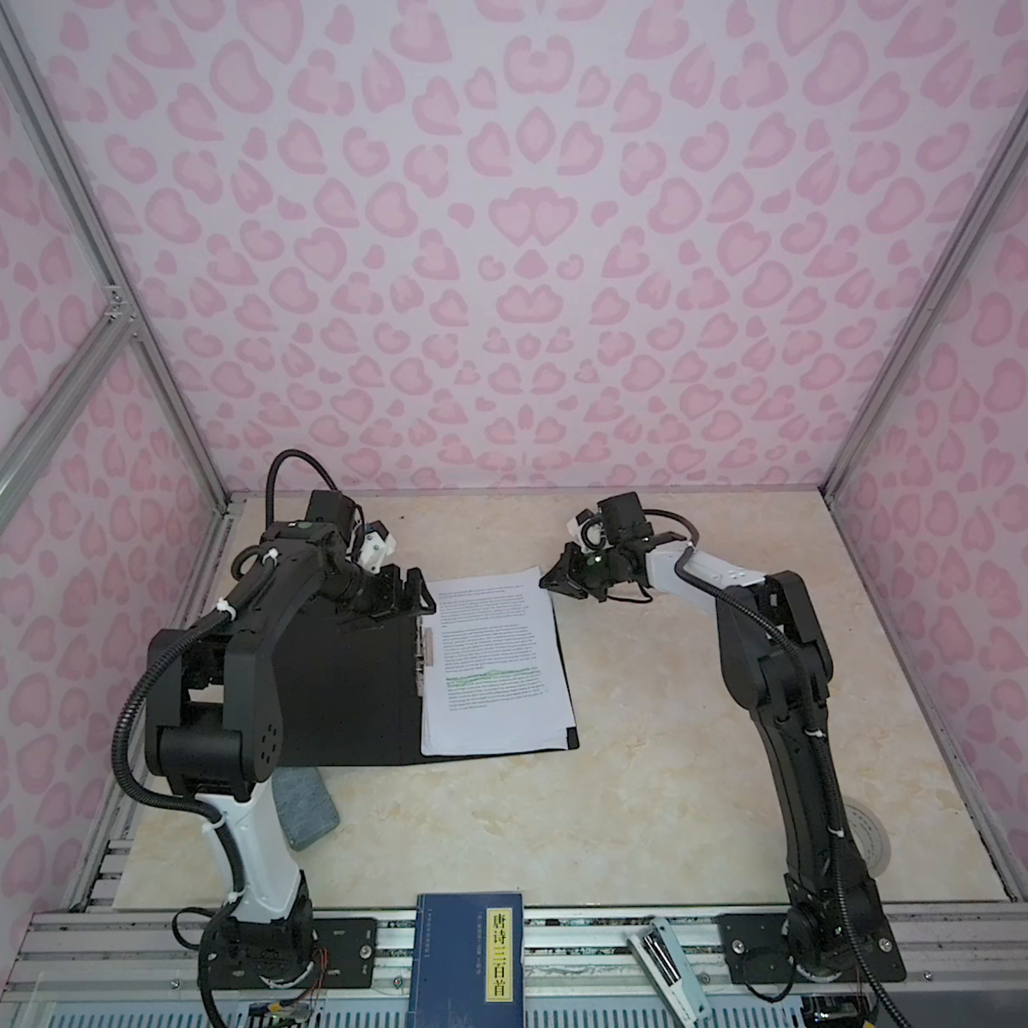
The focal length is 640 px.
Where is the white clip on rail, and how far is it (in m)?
(656, 941), 0.737 m
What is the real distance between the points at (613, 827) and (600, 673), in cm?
22.8
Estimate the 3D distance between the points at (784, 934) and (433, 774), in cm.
46.7
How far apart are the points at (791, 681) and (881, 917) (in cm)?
26.6
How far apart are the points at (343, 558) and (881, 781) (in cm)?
78.7
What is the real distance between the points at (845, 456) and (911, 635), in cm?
34.3
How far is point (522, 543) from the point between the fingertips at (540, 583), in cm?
11.4
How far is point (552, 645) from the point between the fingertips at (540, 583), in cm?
11.6
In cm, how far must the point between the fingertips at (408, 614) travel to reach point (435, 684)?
11.9
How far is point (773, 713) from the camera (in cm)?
64.5
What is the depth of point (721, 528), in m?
1.200
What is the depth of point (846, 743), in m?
0.916
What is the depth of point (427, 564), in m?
1.122
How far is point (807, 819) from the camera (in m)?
0.653
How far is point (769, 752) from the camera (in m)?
0.683
